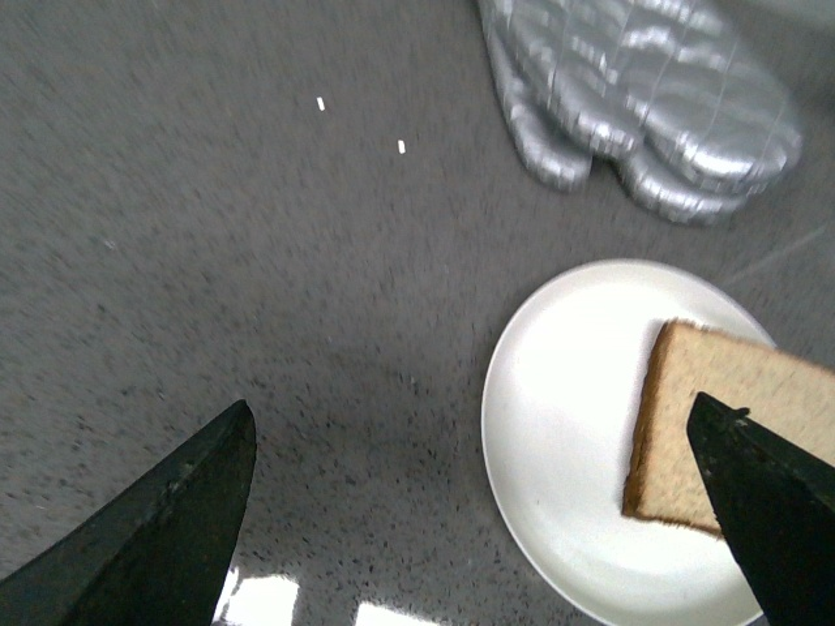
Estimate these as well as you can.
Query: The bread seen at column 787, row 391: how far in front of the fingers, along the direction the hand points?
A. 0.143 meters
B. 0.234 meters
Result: A.
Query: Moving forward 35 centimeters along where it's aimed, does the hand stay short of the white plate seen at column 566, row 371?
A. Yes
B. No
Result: B.
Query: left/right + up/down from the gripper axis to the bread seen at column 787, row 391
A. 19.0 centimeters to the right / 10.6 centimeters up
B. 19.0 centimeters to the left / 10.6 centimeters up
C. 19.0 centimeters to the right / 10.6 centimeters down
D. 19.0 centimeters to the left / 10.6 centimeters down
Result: C.
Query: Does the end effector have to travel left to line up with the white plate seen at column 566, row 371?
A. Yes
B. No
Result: B.
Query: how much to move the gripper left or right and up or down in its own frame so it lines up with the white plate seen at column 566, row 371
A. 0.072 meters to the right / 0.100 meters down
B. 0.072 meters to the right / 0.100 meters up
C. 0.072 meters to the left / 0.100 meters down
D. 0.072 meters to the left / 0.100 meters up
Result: A.
